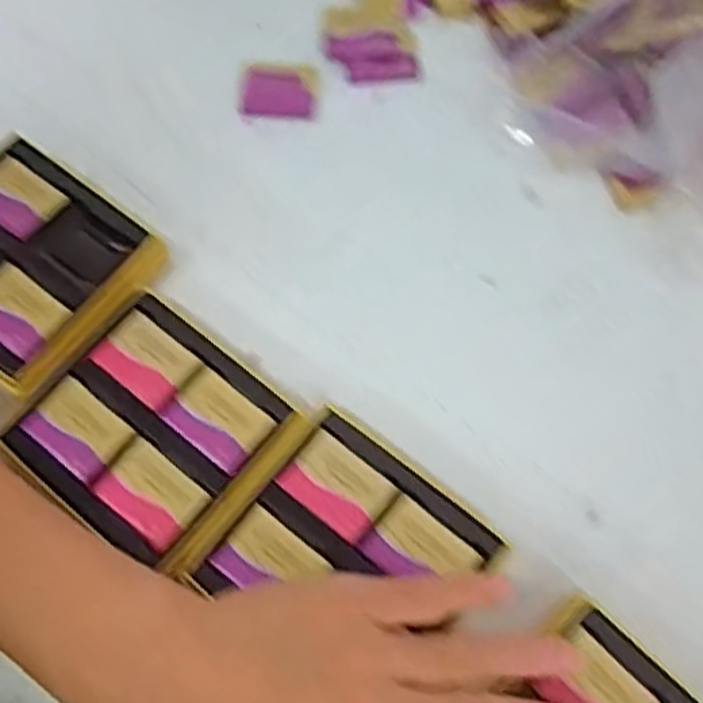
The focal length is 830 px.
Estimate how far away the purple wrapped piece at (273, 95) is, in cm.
44.0
